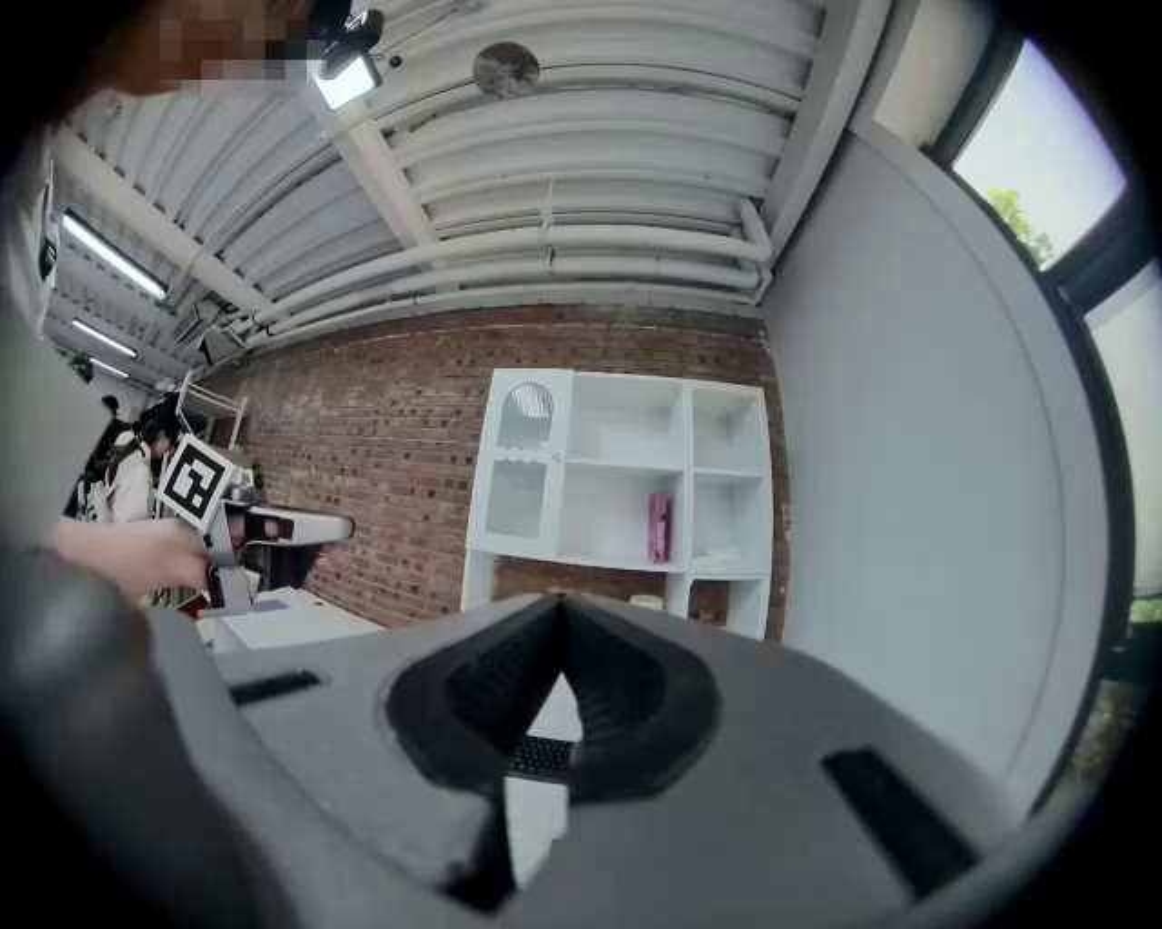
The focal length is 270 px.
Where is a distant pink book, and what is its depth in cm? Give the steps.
Pixel: (659, 528)
Opposite edges: (659, 494), (659, 563)
Span in pixels = 563 - 494 = 69 px
True span: about 23.4 cm
Depth = focal length * true span / span in pixels = 270 * 23.4 / 69 = 91.6 cm
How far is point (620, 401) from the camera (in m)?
1.097
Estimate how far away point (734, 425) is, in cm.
104.6
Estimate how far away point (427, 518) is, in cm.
118.8
